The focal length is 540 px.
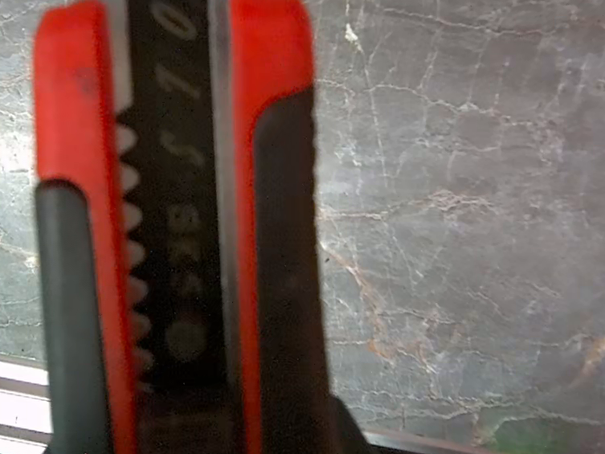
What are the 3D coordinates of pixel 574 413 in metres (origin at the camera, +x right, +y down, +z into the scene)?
(0.131, 0.083, 0.324)

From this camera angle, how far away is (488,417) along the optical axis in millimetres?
321

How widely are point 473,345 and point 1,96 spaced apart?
25.2 centimetres

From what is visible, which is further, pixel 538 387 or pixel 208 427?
pixel 538 387

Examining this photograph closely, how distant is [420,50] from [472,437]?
198 mm

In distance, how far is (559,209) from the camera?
27.3 cm

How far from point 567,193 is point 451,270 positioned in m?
0.059

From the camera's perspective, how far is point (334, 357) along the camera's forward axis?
29.6 centimetres

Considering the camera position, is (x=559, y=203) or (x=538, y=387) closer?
(x=559, y=203)

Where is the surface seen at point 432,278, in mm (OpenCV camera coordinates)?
(58, 20, 282)

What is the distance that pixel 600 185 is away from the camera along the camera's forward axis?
27.0cm

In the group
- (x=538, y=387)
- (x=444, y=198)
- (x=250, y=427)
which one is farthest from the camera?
(x=538, y=387)

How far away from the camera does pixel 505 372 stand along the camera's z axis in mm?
309

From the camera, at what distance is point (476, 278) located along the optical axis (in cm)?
28.4

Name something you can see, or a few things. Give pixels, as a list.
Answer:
- red utility knife (169, 32)

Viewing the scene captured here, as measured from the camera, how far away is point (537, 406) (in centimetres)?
32.0

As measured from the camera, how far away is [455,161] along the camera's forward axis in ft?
0.845

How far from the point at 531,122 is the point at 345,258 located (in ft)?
0.321
